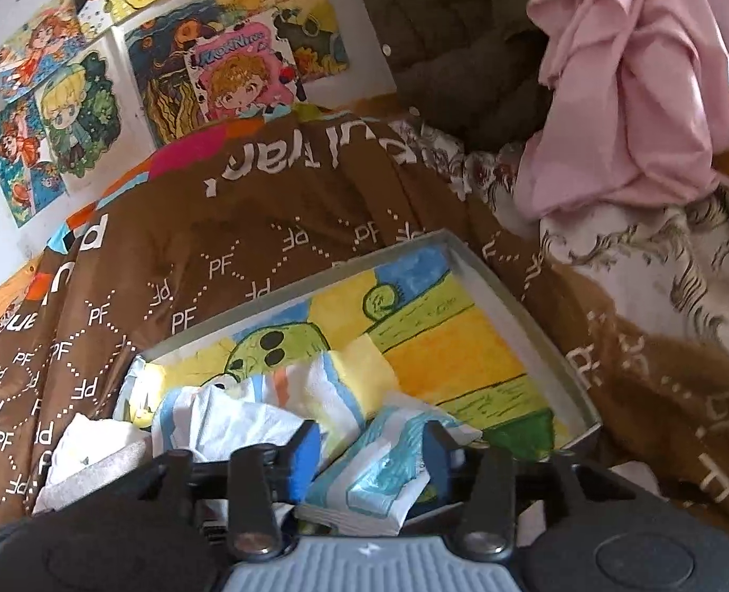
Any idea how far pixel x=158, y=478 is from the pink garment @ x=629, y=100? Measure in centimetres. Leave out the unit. 37.8
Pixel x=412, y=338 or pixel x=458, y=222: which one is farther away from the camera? pixel x=458, y=222
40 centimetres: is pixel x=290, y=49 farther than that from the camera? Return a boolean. True
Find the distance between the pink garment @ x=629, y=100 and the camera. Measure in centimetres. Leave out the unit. 24.1
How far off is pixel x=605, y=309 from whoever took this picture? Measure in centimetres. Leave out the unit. 21.5
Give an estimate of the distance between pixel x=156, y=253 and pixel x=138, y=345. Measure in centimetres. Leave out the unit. 14.0
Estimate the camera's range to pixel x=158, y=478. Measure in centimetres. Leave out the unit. 7.1
